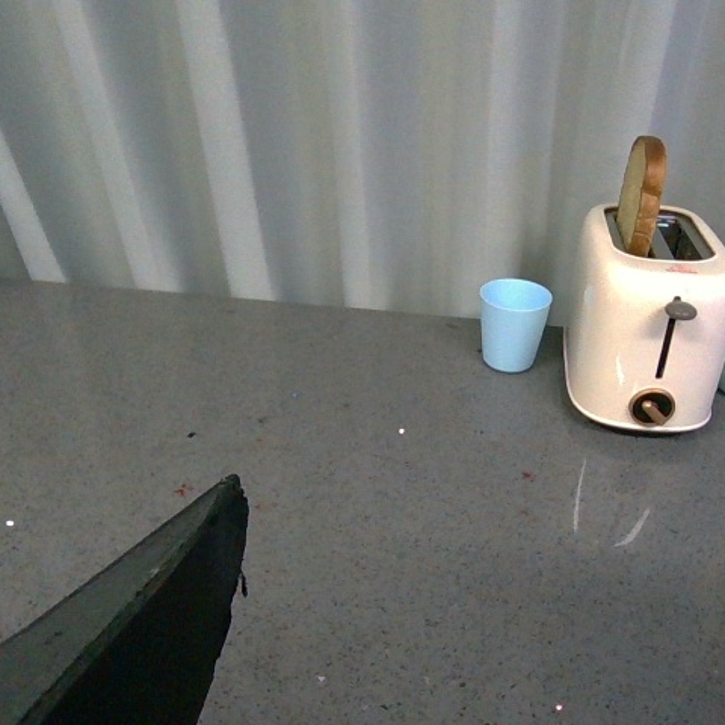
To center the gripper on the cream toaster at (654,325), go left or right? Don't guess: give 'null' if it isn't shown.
right
